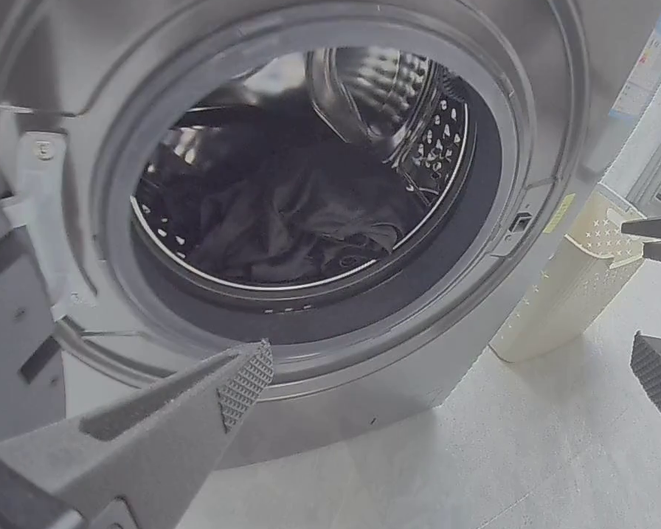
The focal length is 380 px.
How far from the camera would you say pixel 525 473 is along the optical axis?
625 millimetres

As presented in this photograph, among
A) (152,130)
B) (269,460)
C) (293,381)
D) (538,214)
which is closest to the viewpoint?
(152,130)

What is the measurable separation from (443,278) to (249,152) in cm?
30.1

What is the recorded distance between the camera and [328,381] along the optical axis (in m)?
0.451

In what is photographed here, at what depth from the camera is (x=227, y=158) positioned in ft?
1.683

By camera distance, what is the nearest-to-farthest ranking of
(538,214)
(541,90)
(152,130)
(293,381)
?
(152,130) < (541,90) < (538,214) < (293,381)

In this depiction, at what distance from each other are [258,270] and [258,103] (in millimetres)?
213

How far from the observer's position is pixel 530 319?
701 mm

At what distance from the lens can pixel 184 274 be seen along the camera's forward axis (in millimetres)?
355

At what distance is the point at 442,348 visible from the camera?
493mm

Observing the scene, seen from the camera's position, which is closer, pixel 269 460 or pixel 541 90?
pixel 541 90

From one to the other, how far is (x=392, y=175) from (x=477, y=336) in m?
0.256

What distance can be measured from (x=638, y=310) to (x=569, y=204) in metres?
1.001

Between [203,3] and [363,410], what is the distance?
0.530 m

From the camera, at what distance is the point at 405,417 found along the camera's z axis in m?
0.662

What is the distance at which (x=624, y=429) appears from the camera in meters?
0.696

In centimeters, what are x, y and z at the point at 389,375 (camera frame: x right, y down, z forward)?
(6.9, 14.1, 49.2)

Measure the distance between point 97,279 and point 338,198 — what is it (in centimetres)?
23.7

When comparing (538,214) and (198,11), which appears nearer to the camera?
(198,11)

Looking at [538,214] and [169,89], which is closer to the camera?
[169,89]

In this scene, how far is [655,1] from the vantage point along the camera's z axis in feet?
0.584

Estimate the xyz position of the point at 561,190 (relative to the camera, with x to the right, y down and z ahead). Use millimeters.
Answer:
(226, -65, 328)

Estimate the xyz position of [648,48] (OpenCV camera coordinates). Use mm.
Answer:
(270, -176, 216)
